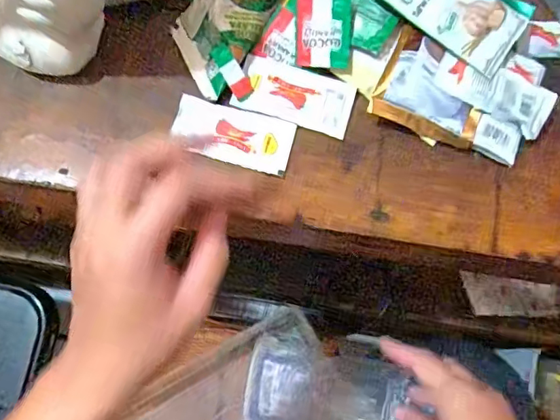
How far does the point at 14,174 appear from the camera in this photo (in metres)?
0.325

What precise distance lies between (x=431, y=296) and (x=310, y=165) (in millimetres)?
460

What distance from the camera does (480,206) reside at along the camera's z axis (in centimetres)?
32.2

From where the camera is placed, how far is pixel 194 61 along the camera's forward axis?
340mm

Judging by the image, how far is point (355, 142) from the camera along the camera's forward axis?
1.096 ft

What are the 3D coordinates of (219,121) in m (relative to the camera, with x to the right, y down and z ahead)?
(-0.040, -0.058, 0.326)

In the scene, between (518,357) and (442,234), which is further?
(518,357)

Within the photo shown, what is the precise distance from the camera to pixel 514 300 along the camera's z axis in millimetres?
702

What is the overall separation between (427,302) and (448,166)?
16.92 inches

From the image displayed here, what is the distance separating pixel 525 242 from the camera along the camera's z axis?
0.320 metres

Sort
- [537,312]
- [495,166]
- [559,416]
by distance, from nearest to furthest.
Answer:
[495,166] → [537,312] → [559,416]

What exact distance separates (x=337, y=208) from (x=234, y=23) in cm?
13.7

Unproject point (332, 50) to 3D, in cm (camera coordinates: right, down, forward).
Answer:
(3.5, -10.5, 32.9)

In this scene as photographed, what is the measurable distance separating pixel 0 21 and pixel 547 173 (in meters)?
0.357

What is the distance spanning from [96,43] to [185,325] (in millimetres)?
204

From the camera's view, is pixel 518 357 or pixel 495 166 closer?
pixel 495 166

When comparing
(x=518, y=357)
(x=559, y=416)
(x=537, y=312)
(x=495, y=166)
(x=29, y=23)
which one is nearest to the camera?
(x=29, y=23)

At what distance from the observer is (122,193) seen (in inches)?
9.19

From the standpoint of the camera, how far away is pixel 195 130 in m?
0.324

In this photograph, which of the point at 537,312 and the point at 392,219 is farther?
the point at 537,312

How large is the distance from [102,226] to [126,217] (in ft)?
0.042

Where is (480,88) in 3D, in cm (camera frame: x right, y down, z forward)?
(12.7, -7.7, 31.7)

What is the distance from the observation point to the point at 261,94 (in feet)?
1.093
